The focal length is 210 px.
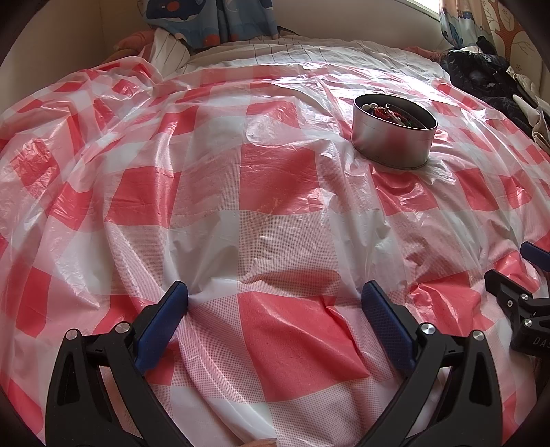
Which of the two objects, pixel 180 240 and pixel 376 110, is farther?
pixel 376 110

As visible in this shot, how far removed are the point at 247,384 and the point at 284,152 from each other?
5.82 inches

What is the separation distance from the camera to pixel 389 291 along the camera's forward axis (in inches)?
4.07

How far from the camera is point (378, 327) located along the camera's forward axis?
0.08m

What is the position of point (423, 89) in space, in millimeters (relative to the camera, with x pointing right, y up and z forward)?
(370, 331, 343)

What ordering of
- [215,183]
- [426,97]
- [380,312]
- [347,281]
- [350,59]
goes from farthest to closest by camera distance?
1. [350,59]
2. [426,97]
3. [215,183]
4. [347,281]
5. [380,312]

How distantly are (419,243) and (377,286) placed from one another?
0.182 feet

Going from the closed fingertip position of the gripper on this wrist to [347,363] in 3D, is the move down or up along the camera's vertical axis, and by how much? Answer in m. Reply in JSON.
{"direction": "down", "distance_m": 0.026}

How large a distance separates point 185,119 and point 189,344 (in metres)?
0.21

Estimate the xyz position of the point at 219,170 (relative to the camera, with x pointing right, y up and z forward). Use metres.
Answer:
(-0.039, 0.039, 0.147)

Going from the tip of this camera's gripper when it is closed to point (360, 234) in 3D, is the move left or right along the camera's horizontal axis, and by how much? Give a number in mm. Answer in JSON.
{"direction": "right", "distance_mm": 54}

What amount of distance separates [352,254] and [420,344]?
2.60 inches

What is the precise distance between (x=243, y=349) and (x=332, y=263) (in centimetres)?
6.4

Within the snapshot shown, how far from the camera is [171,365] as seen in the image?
3.13 inches

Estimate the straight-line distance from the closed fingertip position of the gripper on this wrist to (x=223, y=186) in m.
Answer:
0.07

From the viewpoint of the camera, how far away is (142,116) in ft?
0.95

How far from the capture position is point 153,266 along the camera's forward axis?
113 mm

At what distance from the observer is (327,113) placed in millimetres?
229

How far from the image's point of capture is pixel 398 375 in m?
0.07

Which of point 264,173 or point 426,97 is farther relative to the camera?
point 426,97

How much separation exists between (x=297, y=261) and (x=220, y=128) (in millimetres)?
138

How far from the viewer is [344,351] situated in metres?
0.08

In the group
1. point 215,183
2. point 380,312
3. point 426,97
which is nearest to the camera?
point 380,312

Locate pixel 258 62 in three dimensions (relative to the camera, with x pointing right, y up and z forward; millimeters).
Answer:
(-44, 480, 496)

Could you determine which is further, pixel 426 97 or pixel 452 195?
pixel 426 97

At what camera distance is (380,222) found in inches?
5.04

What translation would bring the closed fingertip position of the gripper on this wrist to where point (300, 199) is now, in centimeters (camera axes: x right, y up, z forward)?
(1.8, 5.0, 0.2)
